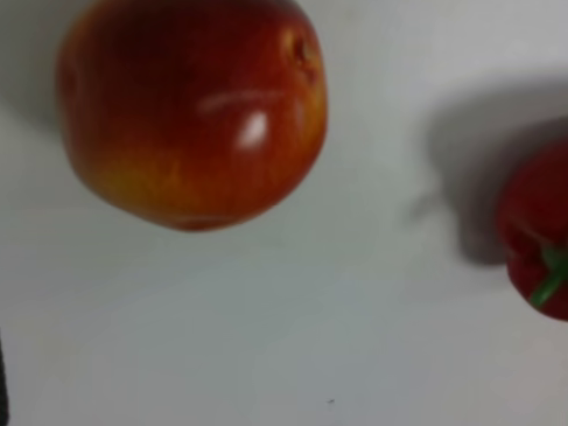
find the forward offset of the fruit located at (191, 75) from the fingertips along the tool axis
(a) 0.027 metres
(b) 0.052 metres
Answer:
(b) 0.052 metres
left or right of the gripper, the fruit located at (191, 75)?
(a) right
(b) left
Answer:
(b) left
